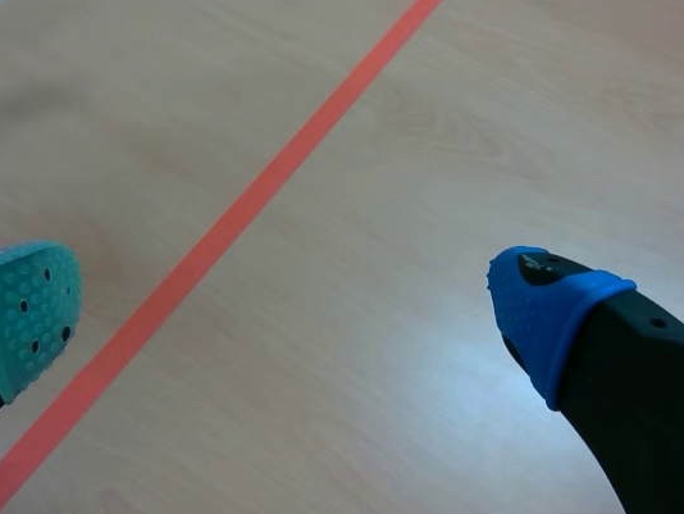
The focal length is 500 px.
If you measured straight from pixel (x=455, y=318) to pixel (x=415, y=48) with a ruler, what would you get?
roughly 24.9cm
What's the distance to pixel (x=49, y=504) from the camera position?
roughly 26.6cm
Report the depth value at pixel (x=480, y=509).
roughly 26.7cm
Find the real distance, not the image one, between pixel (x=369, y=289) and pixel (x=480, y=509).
roughly 14.0cm
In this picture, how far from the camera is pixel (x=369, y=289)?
roughly 32.7cm
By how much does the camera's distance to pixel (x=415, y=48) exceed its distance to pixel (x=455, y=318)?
roughly 11.6cm
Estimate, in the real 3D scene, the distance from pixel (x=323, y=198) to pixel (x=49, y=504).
roughly 24.7cm
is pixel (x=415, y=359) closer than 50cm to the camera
yes
